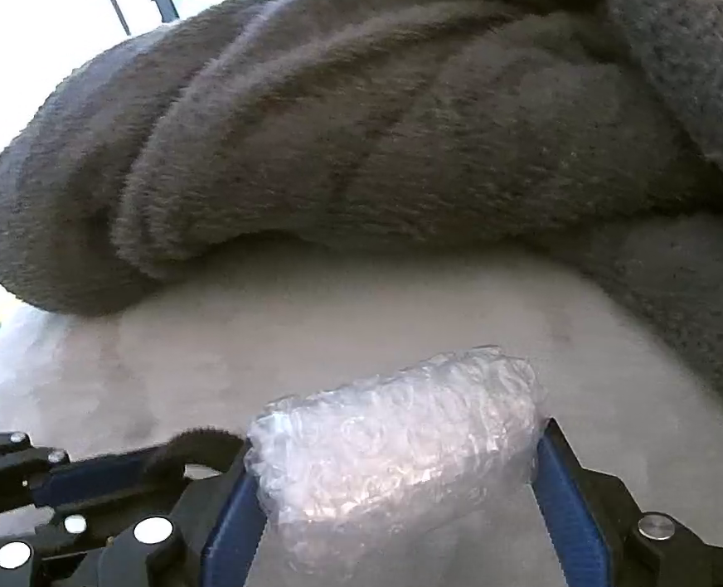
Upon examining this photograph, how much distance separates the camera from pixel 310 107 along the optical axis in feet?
0.658

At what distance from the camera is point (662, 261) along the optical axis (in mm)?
172

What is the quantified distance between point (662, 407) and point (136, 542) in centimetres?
17.4

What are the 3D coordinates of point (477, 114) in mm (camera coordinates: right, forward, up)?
(45, 191, 72)

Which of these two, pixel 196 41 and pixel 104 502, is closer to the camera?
pixel 104 502

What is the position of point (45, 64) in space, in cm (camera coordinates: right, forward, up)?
(-122.3, 152.5, 86.1)

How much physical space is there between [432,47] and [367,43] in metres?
0.028

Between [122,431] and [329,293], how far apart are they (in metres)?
0.129

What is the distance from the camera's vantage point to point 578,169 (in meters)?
0.183

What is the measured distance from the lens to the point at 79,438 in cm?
23.2

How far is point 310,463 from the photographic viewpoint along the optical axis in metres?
0.097

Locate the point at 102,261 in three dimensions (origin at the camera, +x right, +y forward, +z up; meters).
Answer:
(-0.151, 0.269, 0.018)

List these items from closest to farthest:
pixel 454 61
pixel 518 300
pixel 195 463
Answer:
1. pixel 195 463
2. pixel 454 61
3. pixel 518 300

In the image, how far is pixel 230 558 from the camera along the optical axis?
0.255 feet

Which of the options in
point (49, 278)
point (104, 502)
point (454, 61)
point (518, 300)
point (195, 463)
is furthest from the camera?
point (49, 278)

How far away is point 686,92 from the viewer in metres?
0.137

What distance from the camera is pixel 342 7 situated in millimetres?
205

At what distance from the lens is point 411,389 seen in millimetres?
108

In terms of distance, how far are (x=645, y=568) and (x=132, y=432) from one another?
9.03 inches

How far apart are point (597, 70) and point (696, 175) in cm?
5.9

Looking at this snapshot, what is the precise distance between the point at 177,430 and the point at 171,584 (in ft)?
0.545

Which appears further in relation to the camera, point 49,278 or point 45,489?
point 49,278

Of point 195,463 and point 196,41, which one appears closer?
point 195,463
